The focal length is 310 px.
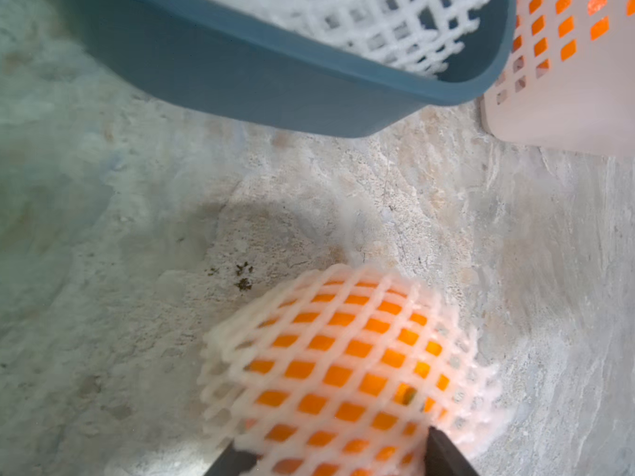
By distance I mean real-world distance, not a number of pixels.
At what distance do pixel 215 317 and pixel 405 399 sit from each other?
0.075 m

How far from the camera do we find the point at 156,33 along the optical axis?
0.080 metres

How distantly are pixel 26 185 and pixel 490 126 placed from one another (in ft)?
0.740

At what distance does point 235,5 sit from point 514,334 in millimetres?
224

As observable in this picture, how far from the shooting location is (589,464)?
0.231m

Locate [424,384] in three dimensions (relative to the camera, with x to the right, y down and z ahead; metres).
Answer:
(0.032, 0.041, 0.088)

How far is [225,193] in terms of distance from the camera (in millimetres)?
127

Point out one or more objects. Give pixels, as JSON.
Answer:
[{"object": "foam net", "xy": [342, 339]}]

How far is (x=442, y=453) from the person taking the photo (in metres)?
0.074

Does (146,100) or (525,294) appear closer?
(146,100)

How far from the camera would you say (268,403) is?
3.38 inches

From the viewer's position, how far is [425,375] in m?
0.089

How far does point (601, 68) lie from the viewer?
135 mm

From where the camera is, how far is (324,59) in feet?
0.276

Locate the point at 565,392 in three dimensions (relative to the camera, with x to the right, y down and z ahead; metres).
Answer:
(0.195, 0.113, 0.222)

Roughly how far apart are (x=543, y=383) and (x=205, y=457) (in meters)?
0.229

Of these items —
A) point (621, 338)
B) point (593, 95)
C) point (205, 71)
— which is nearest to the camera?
point (205, 71)

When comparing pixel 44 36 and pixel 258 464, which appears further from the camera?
pixel 44 36
